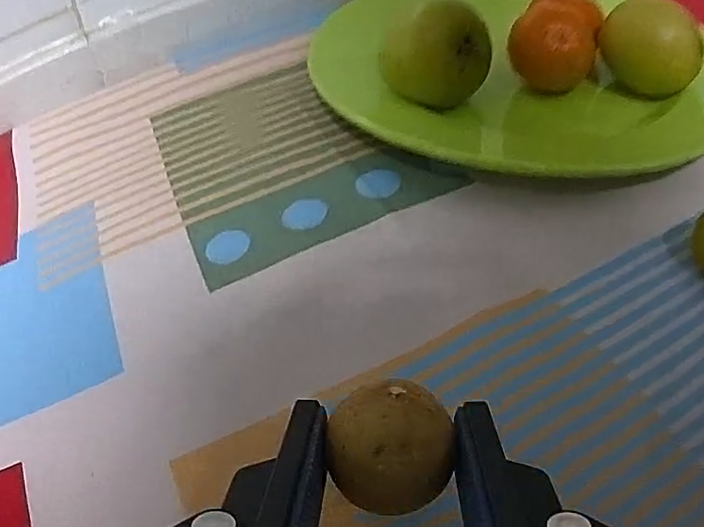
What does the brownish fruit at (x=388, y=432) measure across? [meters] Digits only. 0.024
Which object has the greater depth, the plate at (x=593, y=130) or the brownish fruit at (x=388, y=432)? plate
